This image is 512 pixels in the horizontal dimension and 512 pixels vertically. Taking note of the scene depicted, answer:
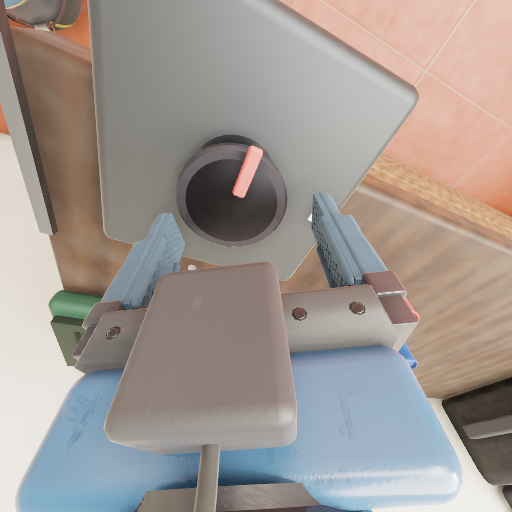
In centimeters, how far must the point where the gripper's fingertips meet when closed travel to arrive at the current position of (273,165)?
4.3

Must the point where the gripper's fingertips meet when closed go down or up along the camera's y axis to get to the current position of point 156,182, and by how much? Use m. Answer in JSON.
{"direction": "up", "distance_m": 0.032}

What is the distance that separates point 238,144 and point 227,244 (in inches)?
2.76

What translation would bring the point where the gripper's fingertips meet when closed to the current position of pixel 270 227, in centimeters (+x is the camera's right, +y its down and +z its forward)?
(1.9, 0.5, 0.2)

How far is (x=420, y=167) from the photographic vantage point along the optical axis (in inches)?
39.21

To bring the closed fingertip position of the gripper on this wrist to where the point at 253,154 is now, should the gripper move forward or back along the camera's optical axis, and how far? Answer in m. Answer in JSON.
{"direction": "back", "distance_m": 0.040}

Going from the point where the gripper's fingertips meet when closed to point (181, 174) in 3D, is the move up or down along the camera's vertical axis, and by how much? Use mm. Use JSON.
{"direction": "up", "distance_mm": 23}

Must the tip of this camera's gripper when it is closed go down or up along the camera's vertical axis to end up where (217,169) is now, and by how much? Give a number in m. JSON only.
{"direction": "up", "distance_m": 0.025}

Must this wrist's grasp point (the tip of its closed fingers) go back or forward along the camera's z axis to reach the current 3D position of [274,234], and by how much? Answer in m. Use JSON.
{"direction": "forward", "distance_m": 0.054}

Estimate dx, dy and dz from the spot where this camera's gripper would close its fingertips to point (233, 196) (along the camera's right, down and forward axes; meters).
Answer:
(-0.006, -0.012, -0.019)

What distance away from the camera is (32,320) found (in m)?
0.462

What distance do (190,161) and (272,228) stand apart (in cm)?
6.9

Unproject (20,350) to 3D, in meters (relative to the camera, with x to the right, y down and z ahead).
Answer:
(-0.451, 0.181, 0.421)

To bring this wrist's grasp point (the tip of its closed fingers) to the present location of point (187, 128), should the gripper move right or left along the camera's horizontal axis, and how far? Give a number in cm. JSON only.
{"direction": "left", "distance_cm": 3.8}

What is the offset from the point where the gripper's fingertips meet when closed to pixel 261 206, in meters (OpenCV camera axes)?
(0.012, -0.007, -0.014)

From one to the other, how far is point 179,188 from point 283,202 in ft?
0.218

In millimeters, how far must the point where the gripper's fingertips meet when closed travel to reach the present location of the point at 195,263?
139

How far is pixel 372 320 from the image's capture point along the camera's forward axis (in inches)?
2.53

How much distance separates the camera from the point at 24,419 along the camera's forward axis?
36.3 cm

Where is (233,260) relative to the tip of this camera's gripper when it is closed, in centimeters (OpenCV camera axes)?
(-1.5, 3.0, 7.5)
